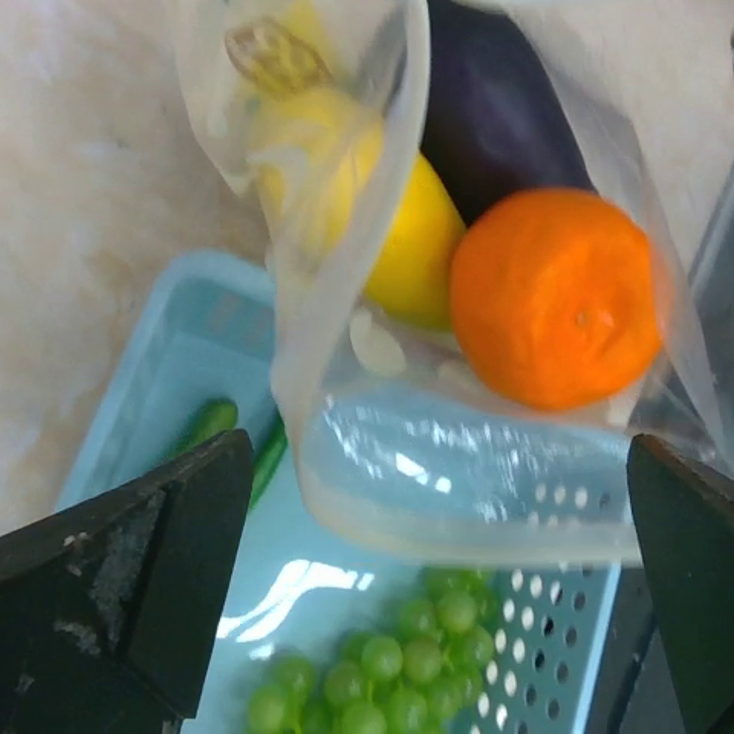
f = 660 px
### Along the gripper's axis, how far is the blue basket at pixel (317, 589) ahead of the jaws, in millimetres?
37

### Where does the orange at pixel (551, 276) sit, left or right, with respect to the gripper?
right

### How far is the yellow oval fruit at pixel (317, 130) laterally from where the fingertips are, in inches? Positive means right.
-1.5

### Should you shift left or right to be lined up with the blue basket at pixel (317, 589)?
left

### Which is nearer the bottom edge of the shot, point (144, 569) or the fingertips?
point (144, 569)

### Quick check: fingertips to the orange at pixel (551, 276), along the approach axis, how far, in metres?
0.079

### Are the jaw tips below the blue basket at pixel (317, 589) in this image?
no

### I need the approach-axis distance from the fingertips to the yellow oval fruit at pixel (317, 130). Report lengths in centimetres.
11.7

